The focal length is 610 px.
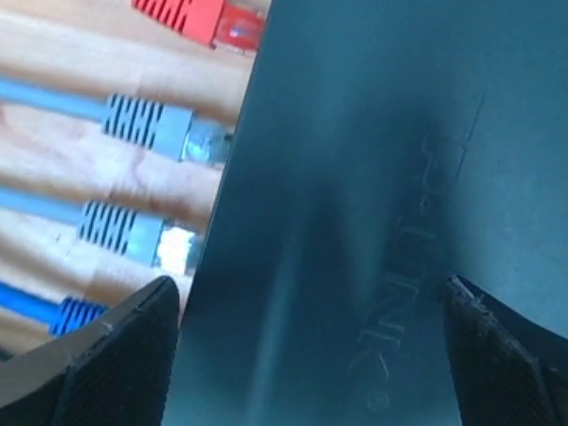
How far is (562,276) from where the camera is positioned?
5.90 inches

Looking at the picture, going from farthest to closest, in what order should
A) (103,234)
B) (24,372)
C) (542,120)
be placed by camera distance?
1. (103,234)
2. (542,120)
3. (24,372)

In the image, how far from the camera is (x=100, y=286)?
177mm

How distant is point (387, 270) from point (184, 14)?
0.08m

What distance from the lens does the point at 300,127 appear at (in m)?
0.15

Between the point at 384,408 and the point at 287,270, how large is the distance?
4.4cm

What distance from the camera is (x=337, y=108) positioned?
0.15 metres

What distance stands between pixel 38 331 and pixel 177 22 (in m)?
0.10

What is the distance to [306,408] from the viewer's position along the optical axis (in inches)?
6.07

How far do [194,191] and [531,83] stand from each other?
93mm

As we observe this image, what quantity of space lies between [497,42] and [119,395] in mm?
114

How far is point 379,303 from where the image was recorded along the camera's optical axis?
15.3 cm

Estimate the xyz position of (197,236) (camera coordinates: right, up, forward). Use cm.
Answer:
(-2.4, -0.6, 16.8)

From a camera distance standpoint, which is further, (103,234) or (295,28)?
(103,234)

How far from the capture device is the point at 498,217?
14.9 centimetres

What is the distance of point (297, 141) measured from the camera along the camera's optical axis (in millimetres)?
149

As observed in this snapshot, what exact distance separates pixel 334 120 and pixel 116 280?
0.08m

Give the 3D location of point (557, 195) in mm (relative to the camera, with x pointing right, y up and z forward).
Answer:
(68, 4, 147)

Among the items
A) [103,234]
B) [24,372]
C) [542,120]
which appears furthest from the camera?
[103,234]

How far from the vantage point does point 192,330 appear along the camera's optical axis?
155 millimetres

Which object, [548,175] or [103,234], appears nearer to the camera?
[548,175]

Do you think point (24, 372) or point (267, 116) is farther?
point (267, 116)

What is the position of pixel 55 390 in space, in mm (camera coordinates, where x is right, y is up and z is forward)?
(-31, -24, 83)
